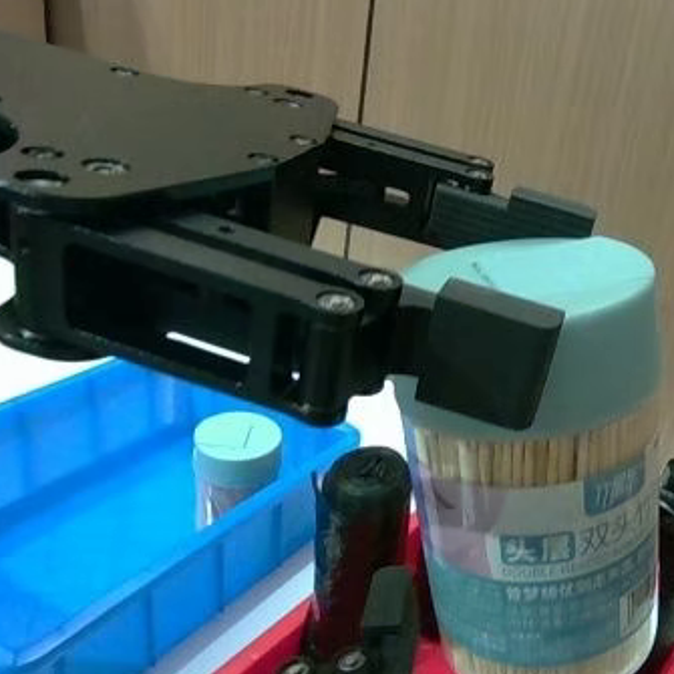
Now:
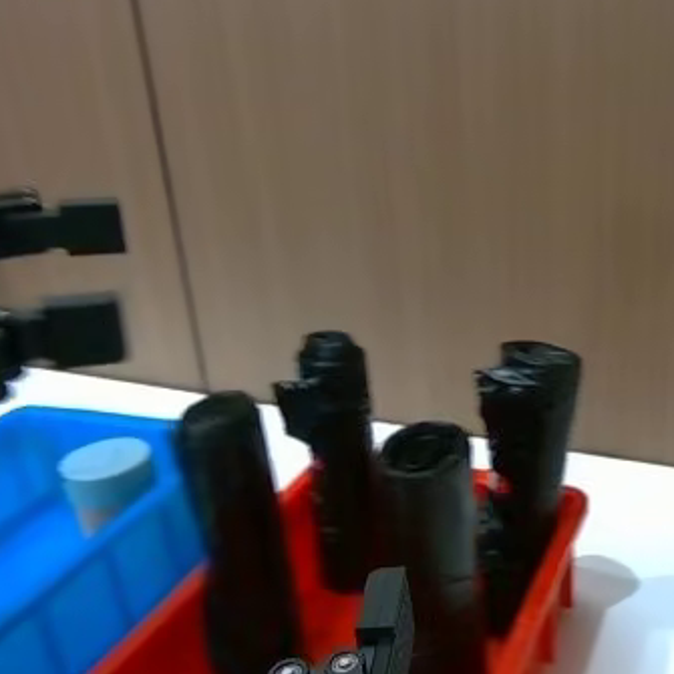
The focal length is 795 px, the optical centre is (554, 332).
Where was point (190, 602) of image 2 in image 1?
[288, 638]
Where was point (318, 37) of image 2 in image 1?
[554, 44]
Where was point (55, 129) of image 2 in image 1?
[266, 57]
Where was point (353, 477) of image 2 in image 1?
hidden
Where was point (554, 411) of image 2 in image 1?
out of view
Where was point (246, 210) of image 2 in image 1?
hidden
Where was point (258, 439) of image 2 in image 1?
[402, 512]
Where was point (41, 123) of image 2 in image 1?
[254, 48]
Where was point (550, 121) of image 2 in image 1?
out of view
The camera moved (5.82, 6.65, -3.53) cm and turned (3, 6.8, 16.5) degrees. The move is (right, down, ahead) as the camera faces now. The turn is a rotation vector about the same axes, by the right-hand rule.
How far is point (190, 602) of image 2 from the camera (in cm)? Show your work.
Match in image 1: (288, 638)
Lens distortion: small
Without the rotation = (288, 638) rotated by (-3, -6.8, -16.5) degrees = (285, 782)
Parallax in y = 782 - 602 = 180 px
Pixels from centre = 782 - 332 = 450 px
Depth = (focal length · move down - pixels from centre · move ahead) / parallax = (795 · 6.65 - 450 · (-3.53)) / 180 = (5286.75 - (-1588.5)) / 180 = 6875.25 / 180 = 38.2 cm
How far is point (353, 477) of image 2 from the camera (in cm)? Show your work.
Match in image 1: hidden, so can't triangulate
Depth ≈ 45.7 cm
